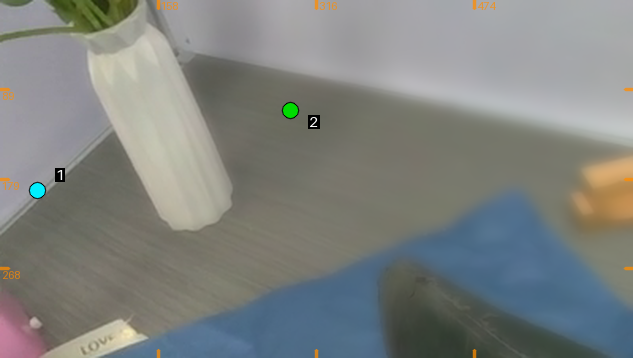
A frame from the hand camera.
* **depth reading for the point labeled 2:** 0.809 metres
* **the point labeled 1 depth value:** 0.812 metres
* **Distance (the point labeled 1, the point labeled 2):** 0.329 metres
